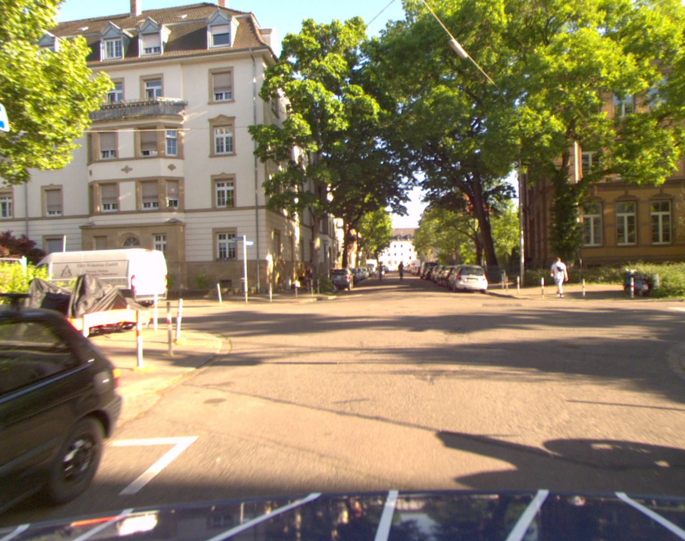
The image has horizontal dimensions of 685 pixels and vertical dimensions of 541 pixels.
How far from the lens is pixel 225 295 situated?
25117 millimetres

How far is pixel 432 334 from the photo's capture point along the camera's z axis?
32.2 feet

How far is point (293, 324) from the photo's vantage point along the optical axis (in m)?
12.9

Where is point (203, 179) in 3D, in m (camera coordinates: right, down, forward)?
(-8.05, -5.41, 27.50)

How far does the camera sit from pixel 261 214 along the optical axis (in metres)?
26.5

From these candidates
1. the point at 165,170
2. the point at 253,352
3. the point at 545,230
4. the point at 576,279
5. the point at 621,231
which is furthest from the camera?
the point at 621,231

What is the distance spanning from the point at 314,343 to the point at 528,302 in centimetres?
1040

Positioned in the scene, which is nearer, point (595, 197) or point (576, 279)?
point (576, 279)

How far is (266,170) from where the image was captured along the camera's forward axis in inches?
1042

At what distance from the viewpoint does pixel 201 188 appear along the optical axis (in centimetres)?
2754

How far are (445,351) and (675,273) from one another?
46.0 ft

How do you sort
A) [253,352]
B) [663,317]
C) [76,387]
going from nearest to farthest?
[76,387], [253,352], [663,317]

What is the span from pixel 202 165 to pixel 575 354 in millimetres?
24682

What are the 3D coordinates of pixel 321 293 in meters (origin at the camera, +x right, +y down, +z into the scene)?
(-1.04, 1.32, 26.18)

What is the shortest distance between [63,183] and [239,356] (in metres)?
27.1

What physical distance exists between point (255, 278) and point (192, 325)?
12842mm

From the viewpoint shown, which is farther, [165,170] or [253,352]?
[165,170]

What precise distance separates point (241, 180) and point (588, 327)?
2154cm

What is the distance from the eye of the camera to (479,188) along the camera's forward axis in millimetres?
36491

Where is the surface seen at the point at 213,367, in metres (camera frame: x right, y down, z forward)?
(-2.24, 1.74, 8.25)

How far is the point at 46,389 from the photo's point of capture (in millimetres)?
3352

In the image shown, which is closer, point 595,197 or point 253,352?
point 253,352

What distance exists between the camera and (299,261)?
3467cm
